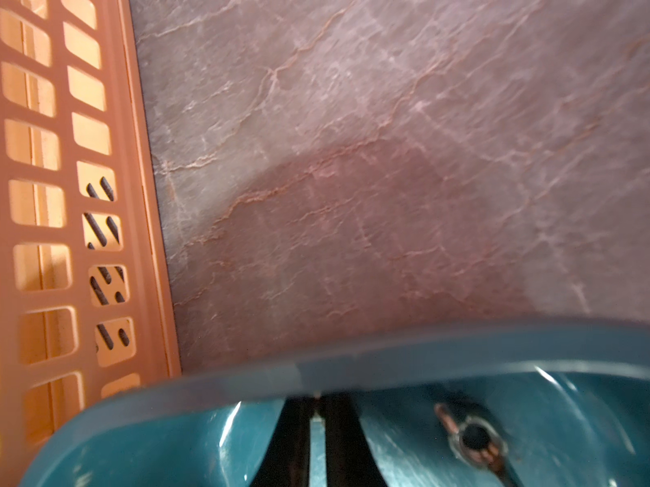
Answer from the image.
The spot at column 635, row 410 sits 8 centimeters from the camera.
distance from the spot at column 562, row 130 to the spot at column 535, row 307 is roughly 5 centimeters
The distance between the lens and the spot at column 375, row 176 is 11 centimeters.
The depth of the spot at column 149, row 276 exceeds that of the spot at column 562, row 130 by 3 centimeters.
